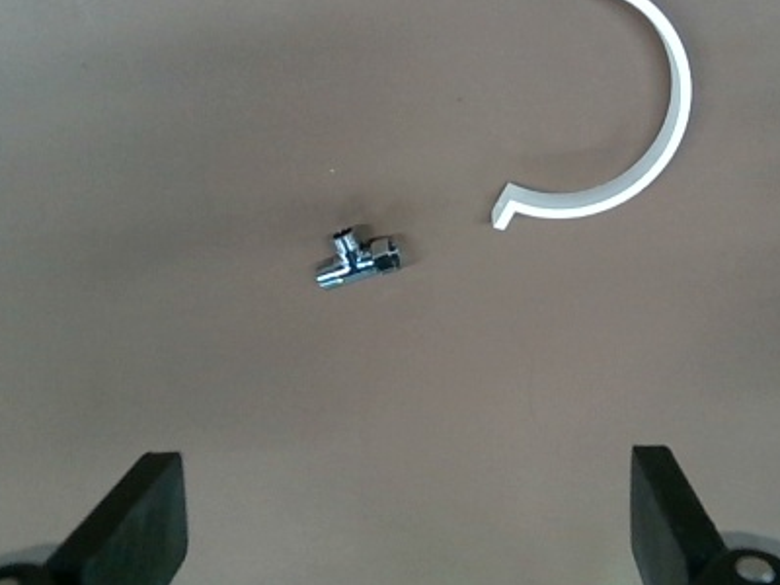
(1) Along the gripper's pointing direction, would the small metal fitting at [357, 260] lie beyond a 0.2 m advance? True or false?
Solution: True.
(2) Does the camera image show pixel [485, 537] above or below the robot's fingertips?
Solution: Below.
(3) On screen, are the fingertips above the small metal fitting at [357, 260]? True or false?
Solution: False.
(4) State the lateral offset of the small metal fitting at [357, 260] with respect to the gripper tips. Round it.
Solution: 0.06 m to the left.
